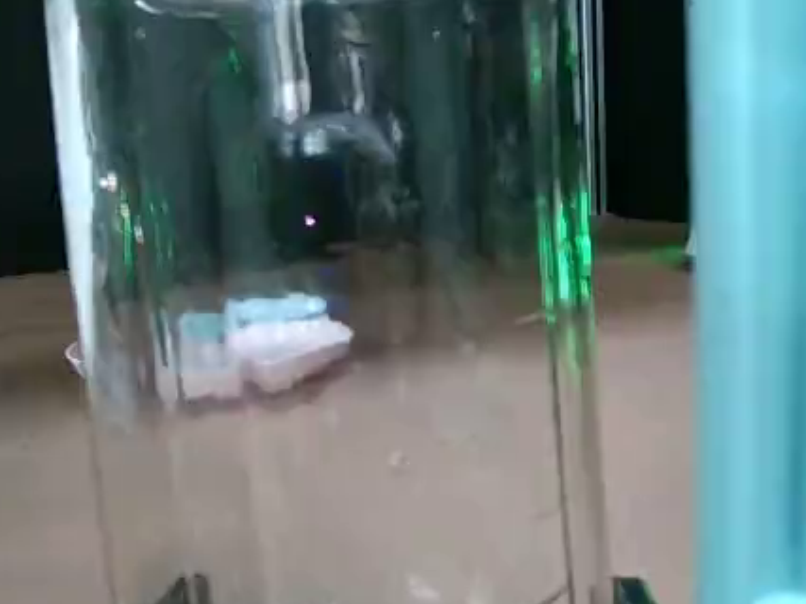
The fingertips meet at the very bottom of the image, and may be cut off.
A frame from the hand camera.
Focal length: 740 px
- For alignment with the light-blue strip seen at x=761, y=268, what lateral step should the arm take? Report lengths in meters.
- Best guess: 0.048 meters right.
